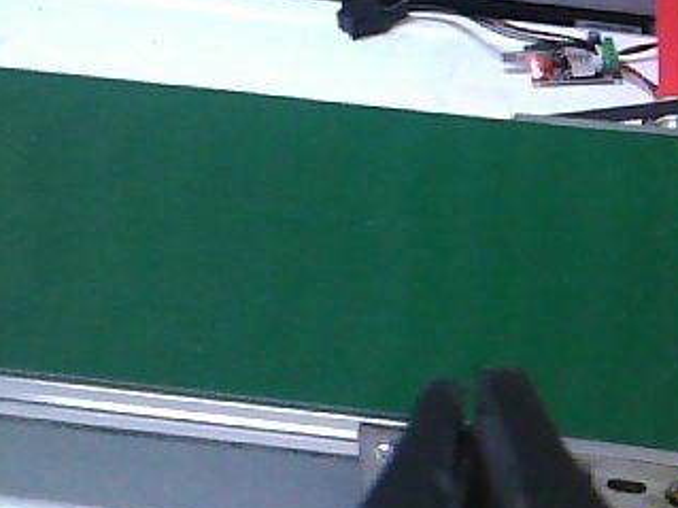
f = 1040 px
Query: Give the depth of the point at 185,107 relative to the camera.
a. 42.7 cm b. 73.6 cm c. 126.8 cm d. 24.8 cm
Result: a
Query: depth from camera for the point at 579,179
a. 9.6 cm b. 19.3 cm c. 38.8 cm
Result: c
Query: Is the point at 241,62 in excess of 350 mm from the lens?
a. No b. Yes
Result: b
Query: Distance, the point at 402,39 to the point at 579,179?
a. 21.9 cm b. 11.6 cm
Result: a
